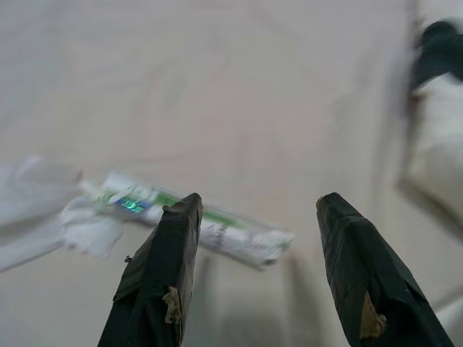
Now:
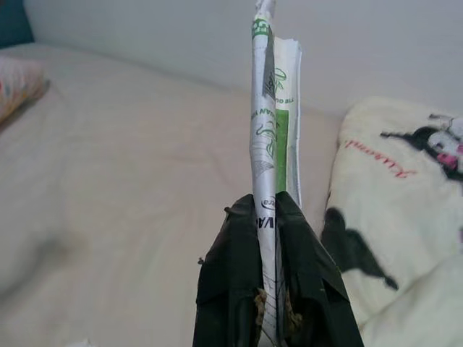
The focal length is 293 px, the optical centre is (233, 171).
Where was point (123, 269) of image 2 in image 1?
[142, 96]
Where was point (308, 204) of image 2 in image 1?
[387, 34]
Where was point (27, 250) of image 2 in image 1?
[15, 79]
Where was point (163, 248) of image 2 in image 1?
[194, 77]
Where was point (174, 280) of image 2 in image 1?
[214, 105]
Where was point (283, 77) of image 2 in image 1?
out of view
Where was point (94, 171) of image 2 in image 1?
[98, 12]
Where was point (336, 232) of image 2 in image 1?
[448, 34]
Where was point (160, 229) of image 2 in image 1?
[189, 60]
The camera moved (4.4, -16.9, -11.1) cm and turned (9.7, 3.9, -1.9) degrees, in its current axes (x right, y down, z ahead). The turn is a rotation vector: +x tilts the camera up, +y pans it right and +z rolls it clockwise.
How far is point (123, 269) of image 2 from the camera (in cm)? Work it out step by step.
Match in image 1: (142, 96)
Lens distortion: small
With the camera's turn undone = (142, 96) rotated by (-9.7, -3.9, 1.9) degrees = (124, 143)
Shift in y = 143 - 269 = -126 px
Pixels from centre = 143 - 171 = -28 px
Depth = (focal length * move down - pixels from centre * move ahead) / shift = (293 * (-16.9) - (-28) * (-11.1)) / (-126) = (-4951.7 - 310.8) / (-126) = -5262.5 / (-126) = 41.8 cm
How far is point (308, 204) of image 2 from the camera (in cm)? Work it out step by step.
Match in image 1: (387, 34)
Lens distortion: small
With the camera's turn undone = (387, 34) rotated by (-9.7, -3.9, 1.9) degrees = (358, 98)
Shift in y = 98 - 204 = -106 px
Pixels from centre = 98 - 171 = -73 px
Depth = (focal length * move down - pixels from centre * move ahead) / shift = (293 * (-16.9) - (-73) * (-11.1)) / (-106) = (-4951.7 - 810.3) / (-106) = -5762 / (-106) = 54.4 cm
